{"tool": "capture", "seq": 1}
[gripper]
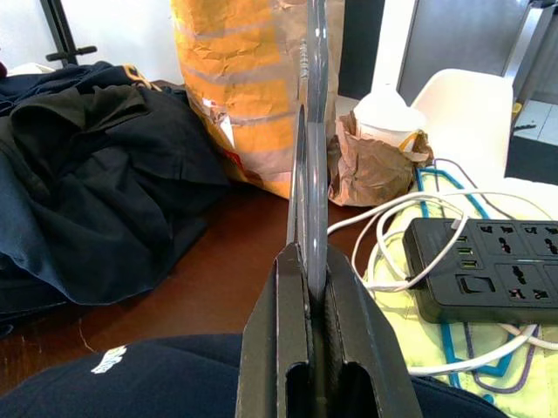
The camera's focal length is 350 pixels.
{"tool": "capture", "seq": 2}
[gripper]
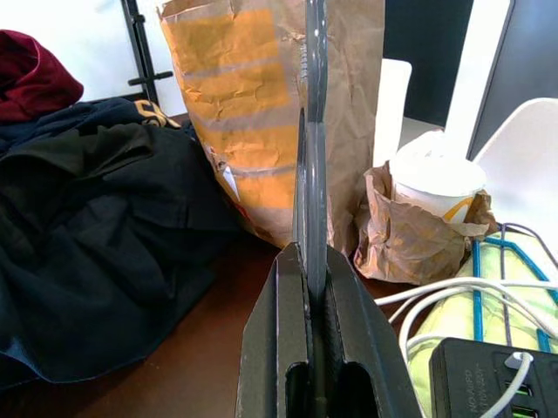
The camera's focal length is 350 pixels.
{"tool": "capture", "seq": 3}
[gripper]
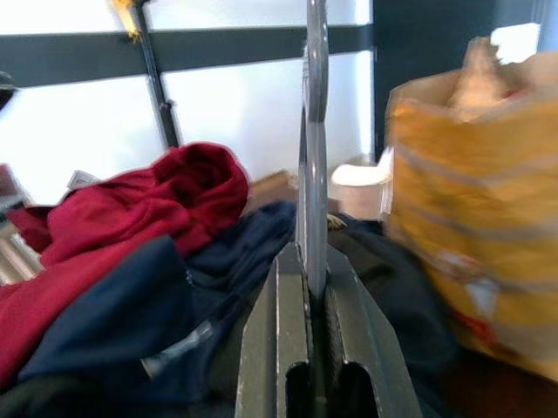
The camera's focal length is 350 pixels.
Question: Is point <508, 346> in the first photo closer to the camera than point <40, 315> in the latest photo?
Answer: No.

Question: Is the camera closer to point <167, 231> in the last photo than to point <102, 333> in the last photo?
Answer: No.

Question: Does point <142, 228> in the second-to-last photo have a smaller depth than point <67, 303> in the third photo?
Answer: No.

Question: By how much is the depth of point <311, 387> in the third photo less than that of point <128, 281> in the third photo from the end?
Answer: 266 mm.

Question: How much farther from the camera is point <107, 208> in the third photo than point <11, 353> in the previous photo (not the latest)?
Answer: 51 mm.

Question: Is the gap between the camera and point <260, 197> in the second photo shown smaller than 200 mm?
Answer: No.

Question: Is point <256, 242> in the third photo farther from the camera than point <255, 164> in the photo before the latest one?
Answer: No.

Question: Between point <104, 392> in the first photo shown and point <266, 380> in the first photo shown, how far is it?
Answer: About 185 mm.

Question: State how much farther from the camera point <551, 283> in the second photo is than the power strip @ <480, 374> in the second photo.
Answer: About 102 mm.

